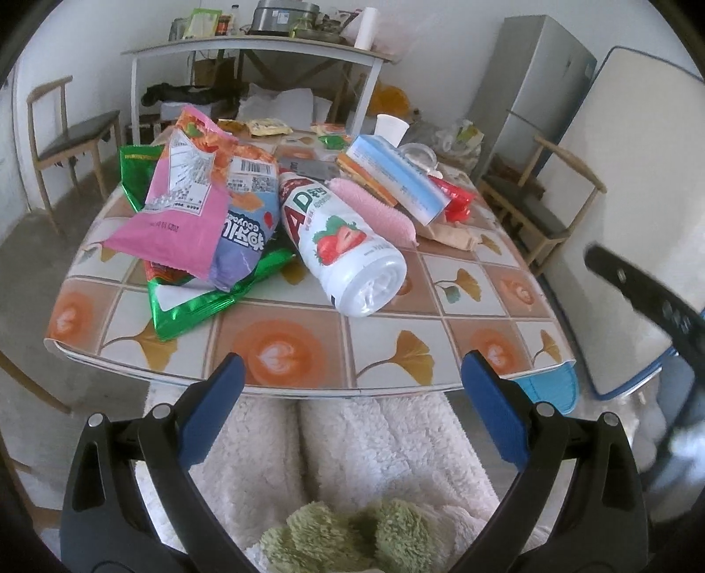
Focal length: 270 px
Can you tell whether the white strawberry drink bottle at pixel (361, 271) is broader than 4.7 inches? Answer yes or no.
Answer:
no
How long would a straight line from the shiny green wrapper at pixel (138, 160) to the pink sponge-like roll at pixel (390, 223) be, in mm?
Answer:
Estimated: 271 millimeters.
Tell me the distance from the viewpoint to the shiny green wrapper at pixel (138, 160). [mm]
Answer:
Its depth is about 187 millimeters.
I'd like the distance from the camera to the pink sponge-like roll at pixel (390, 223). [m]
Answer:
0.259 meters, roughly.
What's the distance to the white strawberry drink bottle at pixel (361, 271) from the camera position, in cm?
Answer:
Approximately 18.1 centimeters.
